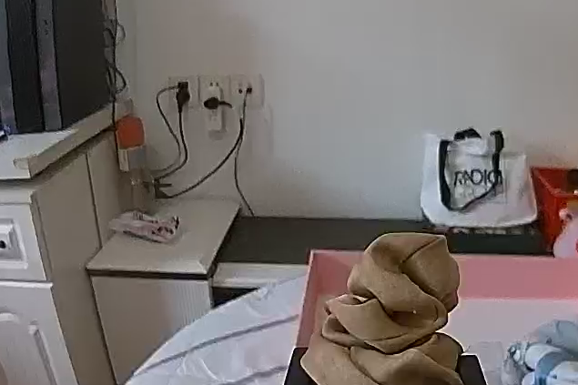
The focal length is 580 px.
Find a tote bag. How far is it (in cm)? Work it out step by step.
Location: (477, 183)
Edges: (422, 177), (530, 177)
Apparent span = 530 - 422 = 108 px
Real span ≈ 29.1 cm
Distance = focal length · real span / apparent span = 580 · 29.1 / 108 = 156.3 cm
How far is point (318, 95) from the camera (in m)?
1.517
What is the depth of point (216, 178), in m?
1.635
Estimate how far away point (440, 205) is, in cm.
154.1
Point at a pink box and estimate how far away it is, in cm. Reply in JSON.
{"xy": [507, 294], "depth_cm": 61.9}
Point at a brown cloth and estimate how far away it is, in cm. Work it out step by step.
Location: (376, 355)
Edges: (312, 377), (456, 372)
Apparent span = √((456 - 312)² + (377 - 372)²) = 144 px
Real span ≈ 2.6 cm
Distance = focal length · real span / apparent span = 580 · 2.6 / 144 = 10.5 cm
